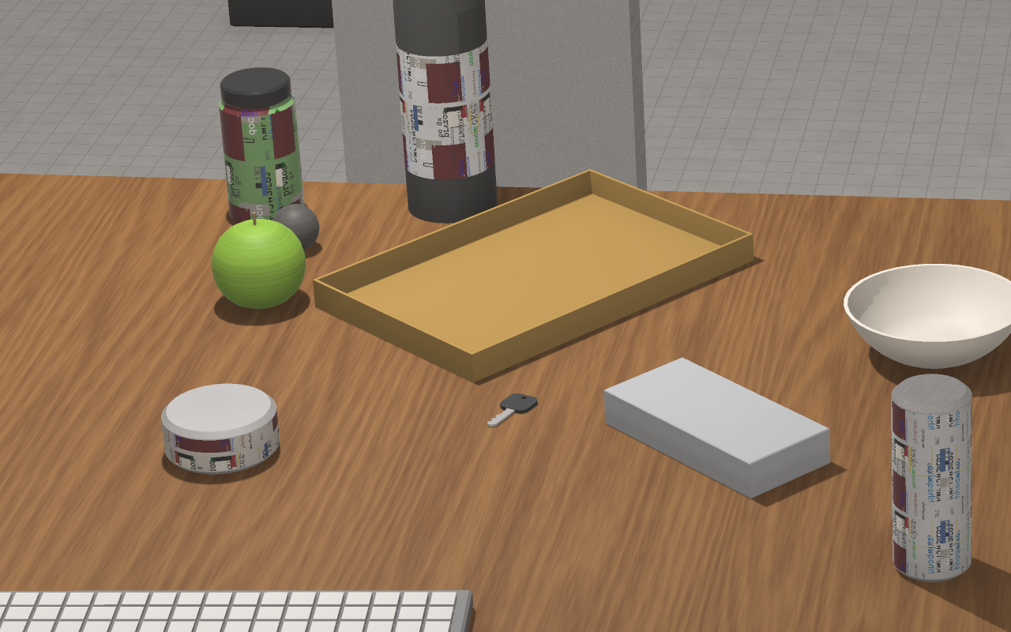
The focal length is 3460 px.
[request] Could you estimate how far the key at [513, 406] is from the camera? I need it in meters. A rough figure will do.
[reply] 2.6m.
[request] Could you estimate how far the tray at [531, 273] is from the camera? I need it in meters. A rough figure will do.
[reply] 2.8m.
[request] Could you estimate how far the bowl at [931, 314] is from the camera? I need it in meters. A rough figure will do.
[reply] 2.7m.
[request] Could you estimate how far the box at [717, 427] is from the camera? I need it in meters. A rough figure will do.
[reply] 2.5m.
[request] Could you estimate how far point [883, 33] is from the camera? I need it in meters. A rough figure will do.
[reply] 5.3m.
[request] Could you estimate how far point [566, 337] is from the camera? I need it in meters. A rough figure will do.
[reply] 2.7m.
